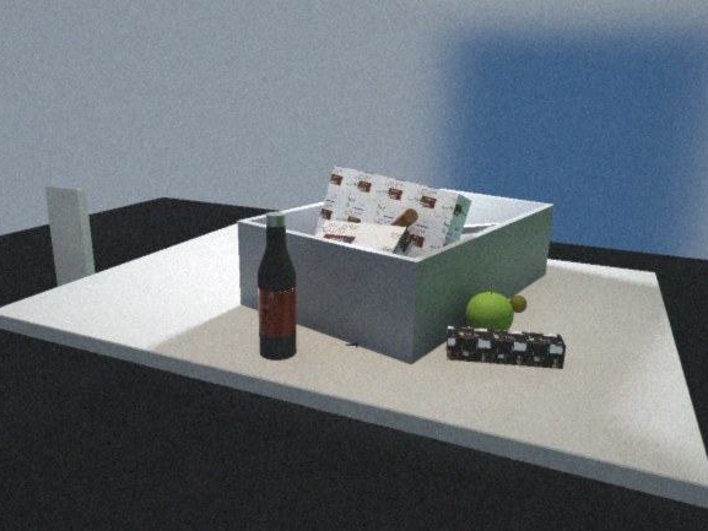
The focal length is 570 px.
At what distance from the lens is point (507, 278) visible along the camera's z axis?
45.71 inches

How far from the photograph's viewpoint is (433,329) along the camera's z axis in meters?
0.939

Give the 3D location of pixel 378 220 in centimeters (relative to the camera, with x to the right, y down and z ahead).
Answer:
(4.6, -8.5, 106.8)

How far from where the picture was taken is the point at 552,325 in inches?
41.87

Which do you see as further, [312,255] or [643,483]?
[312,255]

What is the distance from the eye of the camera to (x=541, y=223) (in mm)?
1263

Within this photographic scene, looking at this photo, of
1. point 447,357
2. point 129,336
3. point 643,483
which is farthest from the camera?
point 129,336

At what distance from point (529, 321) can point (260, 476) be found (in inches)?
53.15

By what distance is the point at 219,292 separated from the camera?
119.5 centimetres

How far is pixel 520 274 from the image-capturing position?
1.219 metres

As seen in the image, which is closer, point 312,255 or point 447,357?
point 447,357

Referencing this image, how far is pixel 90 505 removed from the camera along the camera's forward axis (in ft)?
6.231

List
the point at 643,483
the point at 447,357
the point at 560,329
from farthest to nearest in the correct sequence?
the point at 560,329 > the point at 447,357 > the point at 643,483

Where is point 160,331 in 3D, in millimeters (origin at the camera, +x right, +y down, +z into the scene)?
(-340, 116, 1002)

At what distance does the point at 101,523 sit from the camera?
1.827 meters

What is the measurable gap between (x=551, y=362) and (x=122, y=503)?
5.303 feet

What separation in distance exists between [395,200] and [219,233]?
2.535ft

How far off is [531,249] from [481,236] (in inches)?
10.98

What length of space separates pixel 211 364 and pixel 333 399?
0.210 m

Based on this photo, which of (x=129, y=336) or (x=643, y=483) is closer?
(x=643, y=483)

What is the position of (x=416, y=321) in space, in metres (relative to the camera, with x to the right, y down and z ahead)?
(0.097, 0.088, 0.886)

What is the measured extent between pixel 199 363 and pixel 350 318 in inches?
9.95

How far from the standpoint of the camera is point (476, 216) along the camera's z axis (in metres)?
1.418
